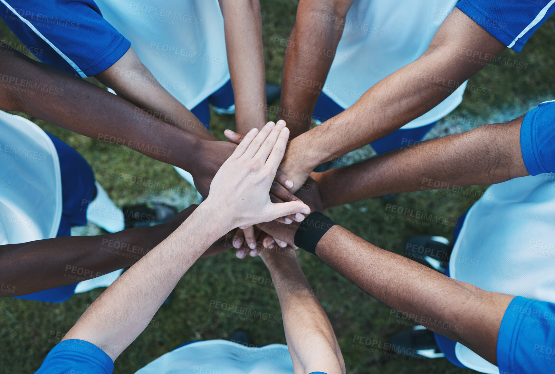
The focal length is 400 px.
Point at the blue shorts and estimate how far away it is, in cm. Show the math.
Location: (70, 207)
Endpoints: (53, 301), (76, 152)
Size in the image = √((76 − 53)² + (301 − 152)²) = 151 px
Real size ≈ 34.5 cm
Distance = focal length × real size ÷ size in the image = 400 × 34.5 ÷ 151 = 91.4 cm
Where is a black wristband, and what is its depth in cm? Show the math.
Location: (312, 231)
Endpoints: (300, 247), (324, 215)
Size in the image = √((324 − 300)² + (247 − 215)²) = 40 px
Real size ≈ 7.8 cm
Distance = focal length × real size ÷ size in the image = 400 × 7.8 ÷ 40 = 78.0 cm
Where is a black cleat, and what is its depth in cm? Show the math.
Location: (429, 251)
Endpoints: (404, 242), (449, 257)
Size in the image = √((449 − 404)² + (257 − 242)²) = 47 px
Real size ≈ 13.4 cm
Distance = focal length × real size ÷ size in the image = 400 × 13.4 ÷ 47 = 114.0 cm
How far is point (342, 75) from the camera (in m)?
0.912
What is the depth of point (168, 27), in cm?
83.0
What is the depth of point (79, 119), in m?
0.713
